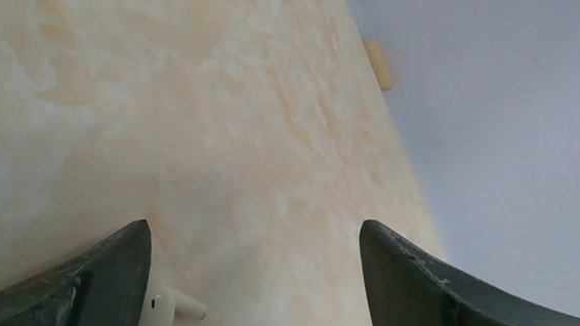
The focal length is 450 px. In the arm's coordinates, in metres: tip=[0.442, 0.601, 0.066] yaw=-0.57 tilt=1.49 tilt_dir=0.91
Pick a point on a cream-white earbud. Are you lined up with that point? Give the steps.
Cream-white earbud: pixel (165, 302)
Spot straight below the gripper: (176, 256)
Offset right in the picture ≈ -0.003 m
Offset up in the picture ≈ -0.019 m
Picture right, in the arm's axes = (cos(yaw), sin(yaw)) = (cos(-0.57), sin(-0.57)) = (0.842, -0.540)
Picture up, in the arm's axes = (-sin(yaw), cos(yaw)) = (0.540, 0.842)
Move = offset right × picture right + offset up × picture up = -0.003 × (0.842, -0.540) + (-0.019) × (0.540, 0.842) = (-0.013, -0.014) m
Target = tip + move = (0.442, 0.601) + (-0.013, -0.014) = (0.429, 0.587) m
Length of the move = √((-0.013)² + (-0.014)²) = 0.019 m
Lined up (within 0.02 m)? 0.019 < 0.02, so yes
